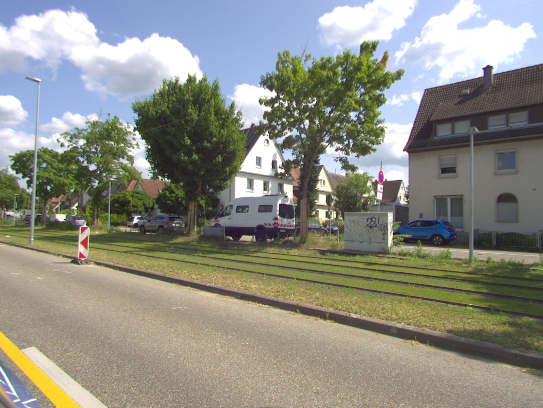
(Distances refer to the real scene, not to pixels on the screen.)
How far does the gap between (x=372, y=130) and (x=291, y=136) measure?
428cm

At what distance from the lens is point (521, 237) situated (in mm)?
19201

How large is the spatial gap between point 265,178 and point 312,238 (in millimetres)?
24653

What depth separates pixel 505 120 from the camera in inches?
877

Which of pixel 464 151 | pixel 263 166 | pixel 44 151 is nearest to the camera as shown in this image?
pixel 464 151

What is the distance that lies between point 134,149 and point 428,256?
3555cm

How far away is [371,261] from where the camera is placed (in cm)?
1257

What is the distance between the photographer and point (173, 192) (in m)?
39.5

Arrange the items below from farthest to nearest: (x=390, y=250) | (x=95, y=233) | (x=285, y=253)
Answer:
(x=95, y=233) > (x=285, y=253) > (x=390, y=250)

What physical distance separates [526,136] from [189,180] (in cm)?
2124

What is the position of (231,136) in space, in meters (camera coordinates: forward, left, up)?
(21.27, 2.53, 4.10)

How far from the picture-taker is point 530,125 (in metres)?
21.2

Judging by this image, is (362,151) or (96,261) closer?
(96,261)

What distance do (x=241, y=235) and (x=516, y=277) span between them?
47.2 ft

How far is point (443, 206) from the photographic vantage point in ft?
79.5

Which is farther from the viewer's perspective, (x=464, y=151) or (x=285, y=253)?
(x=464, y=151)

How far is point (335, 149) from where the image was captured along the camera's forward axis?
17.7m

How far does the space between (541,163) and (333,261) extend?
16633mm

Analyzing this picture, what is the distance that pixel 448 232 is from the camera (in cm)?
2113

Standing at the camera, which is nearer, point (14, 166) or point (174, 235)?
point (174, 235)

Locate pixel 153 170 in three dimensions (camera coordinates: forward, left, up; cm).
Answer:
(2304, 804, 220)

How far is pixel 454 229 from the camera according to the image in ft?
69.8

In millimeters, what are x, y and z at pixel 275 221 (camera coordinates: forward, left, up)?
(18868, -216, -966)
